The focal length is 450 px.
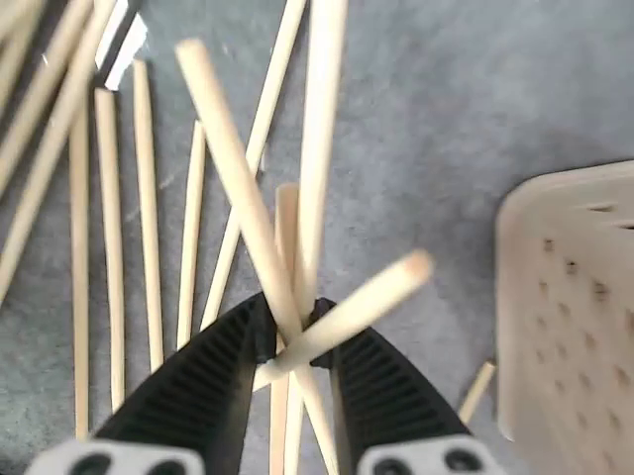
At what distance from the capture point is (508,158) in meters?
0.18

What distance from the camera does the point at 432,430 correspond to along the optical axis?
0.275 ft

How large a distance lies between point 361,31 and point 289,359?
114 mm

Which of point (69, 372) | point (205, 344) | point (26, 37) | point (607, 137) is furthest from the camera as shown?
point (69, 372)

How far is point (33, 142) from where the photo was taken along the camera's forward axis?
171 millimetres

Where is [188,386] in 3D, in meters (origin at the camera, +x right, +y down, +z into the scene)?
(-0.029, 0.031, 0.093)

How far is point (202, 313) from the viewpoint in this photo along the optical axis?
0.20 m

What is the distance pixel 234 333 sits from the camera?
112 mm

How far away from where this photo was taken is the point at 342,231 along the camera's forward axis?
18.9 centimetres

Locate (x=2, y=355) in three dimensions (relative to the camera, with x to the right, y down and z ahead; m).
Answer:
(-0.153, 0.056, 0.210)

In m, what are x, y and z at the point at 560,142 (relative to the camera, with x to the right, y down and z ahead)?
(0.092, -0.037, 0.176)

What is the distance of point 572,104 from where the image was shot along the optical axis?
0.17 m

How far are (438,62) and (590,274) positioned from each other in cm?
8.9

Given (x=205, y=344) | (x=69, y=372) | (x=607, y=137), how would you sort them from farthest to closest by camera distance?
(x=69, y=372)
(x=607, y=137)
(x=205, y=344)

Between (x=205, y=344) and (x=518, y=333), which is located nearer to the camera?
(x=205, y=344)

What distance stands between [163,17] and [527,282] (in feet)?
0.54

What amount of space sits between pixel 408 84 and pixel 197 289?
123 millimetres

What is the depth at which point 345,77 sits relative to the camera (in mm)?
164

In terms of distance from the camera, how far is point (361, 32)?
15.8 cm

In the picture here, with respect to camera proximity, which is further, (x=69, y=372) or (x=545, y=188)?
(x=69, y=372)

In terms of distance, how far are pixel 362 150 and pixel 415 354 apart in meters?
0.10

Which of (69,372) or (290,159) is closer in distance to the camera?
(290,159)

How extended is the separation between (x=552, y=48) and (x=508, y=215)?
0.206 ft
